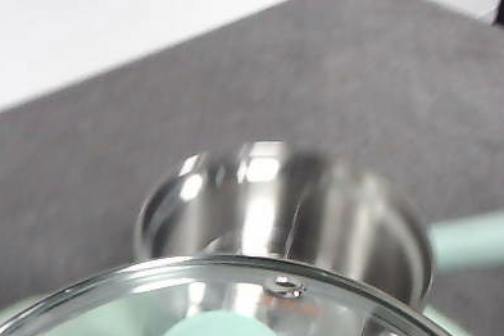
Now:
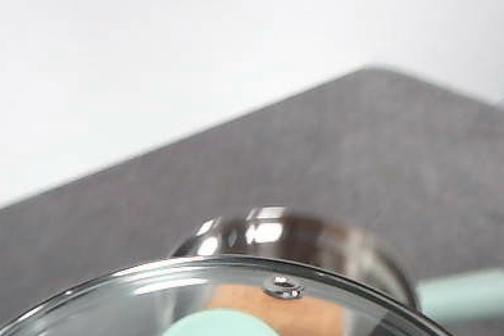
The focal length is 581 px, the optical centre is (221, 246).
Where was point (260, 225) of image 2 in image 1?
[253, 161]
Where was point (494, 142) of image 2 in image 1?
[487, 64]
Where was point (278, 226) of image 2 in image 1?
[274, 163]
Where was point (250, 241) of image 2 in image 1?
[241, 180]
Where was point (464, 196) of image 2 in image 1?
[457, 123]
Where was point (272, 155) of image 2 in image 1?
[251, 75]
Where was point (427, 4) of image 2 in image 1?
out of view
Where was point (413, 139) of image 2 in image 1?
[402, 58]
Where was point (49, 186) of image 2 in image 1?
[2, 107]
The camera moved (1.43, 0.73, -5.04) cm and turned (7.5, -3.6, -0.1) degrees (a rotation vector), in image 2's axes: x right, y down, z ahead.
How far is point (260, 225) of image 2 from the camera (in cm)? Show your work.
Same point in image 1: (253, 161)
Lens distortion: small
Corrected for the turn = (253, 161) rotated by (-7.5, 3.6, 0.1) degrees = (289, 238)
Disparity in x = 289 - 260 = 29 px
Pixels from centre = 289 - 221 = 68 px
Depth = (focal length * move right - pixels from centre * move ahead) / disparity = (581 * 1.43 - 68 * (-5.04)) / 29 = (830.83 - (-342.72)) / 29 = 1173.55 / 29 = 40.5 cm
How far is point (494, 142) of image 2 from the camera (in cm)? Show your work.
Same point in image 1: (487, 64)
Lens distortion: small
Corrected for the turn = (487, 64) rotated by (-7.5, 3.6, 0.1) degrees = (523, 141)
Disparity in x = 523 - 494 = 29 px
Pixels from centre = 523 - 221 = 302 px
Depth = (focal length * move right - pixels from centre * move ahead) / disparity = (581 * 1.43 - 302 * (-5.04)) / 29 = (830.83 - (-1522.08)) / 29 = 2352.91 / 29 = 81.1 cm
